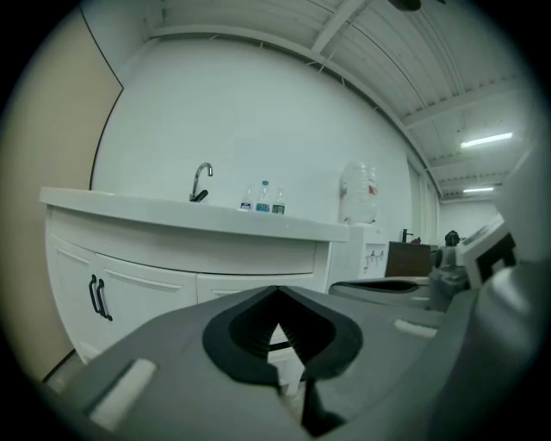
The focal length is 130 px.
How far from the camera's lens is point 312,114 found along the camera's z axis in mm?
926

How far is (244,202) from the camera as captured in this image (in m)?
0.650

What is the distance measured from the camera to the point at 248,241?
0.941ft

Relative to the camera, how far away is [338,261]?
853mm

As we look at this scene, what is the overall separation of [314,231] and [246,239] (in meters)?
0.154

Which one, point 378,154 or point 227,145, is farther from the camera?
point 378,154

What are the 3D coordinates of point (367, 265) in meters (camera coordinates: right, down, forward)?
(0.575, 0.288, 0.707)

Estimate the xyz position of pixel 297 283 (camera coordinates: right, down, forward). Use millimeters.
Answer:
(55, 167, 322)

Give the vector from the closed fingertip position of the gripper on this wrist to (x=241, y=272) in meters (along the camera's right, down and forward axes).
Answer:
(-0.088, 0.065, 0.169)

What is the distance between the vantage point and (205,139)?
652 millimetres

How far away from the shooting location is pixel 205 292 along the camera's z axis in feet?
0.801

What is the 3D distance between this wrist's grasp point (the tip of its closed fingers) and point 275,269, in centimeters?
21.0

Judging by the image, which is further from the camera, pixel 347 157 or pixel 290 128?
pixel 347 157

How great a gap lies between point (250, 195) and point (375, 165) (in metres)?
1.450

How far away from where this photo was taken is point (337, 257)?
87.3 cm

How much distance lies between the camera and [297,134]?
863 millimetres

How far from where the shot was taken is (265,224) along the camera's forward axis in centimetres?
25.0

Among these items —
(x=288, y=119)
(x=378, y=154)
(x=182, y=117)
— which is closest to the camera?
(x=182, y=117)

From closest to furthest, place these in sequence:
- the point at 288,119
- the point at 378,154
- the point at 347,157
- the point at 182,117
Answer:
1. the point at 182,117
2. the point at 288,119
3. the point at 347,157
4. the point at 378,154

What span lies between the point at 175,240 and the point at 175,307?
16.1cm

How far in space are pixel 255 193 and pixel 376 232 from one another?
0.805 meters

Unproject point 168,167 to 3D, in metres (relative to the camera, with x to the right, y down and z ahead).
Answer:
(-0.618, -0.303, 0.584)

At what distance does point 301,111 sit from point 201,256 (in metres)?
1.236

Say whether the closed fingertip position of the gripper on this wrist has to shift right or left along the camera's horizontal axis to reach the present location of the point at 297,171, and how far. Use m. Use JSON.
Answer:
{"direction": "right", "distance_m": 0.133}

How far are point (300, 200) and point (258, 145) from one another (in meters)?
0.451

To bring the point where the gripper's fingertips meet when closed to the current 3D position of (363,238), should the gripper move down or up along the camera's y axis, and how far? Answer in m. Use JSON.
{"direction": "down", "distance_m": 0.051}
